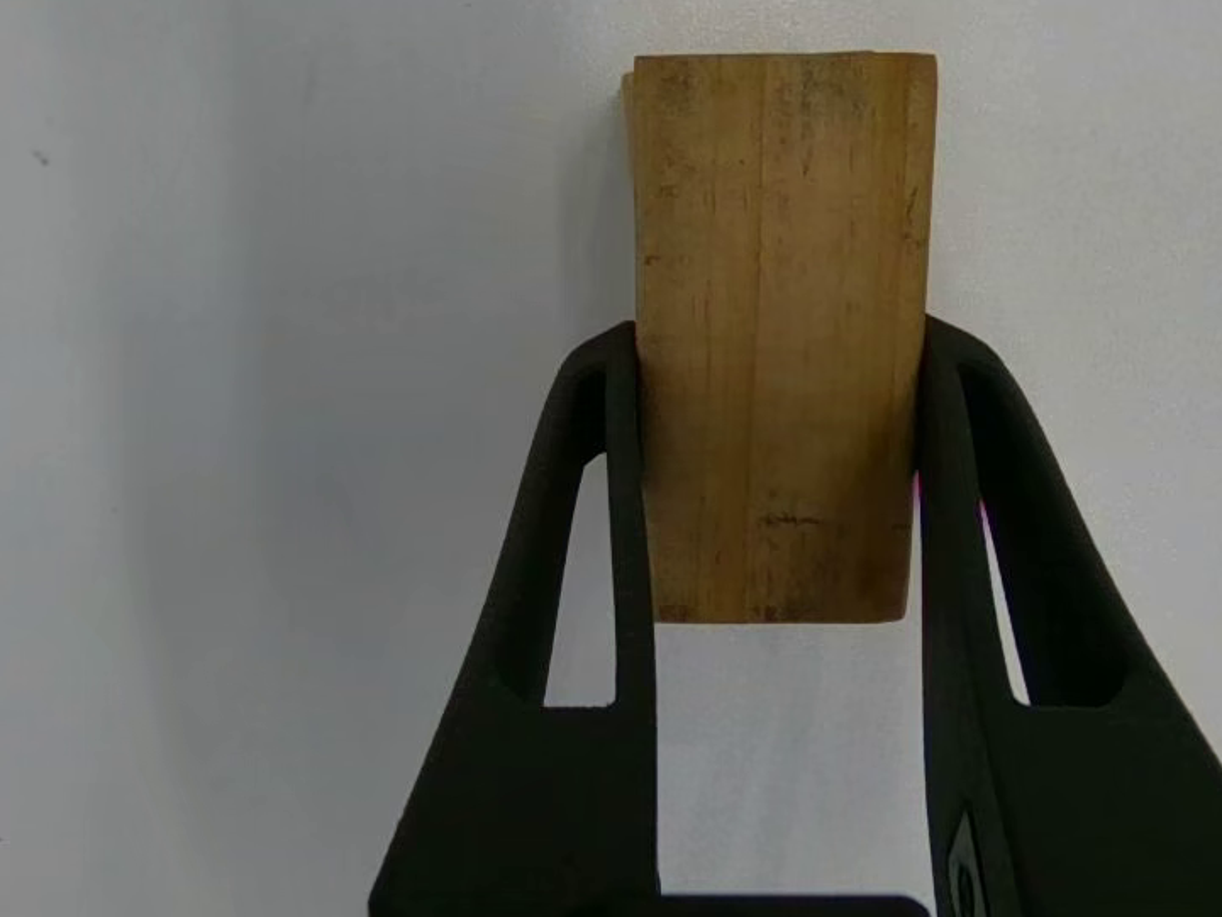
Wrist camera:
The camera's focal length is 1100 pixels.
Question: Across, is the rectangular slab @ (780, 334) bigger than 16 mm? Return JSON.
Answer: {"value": true}

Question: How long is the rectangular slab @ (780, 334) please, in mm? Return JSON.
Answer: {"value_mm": 60}

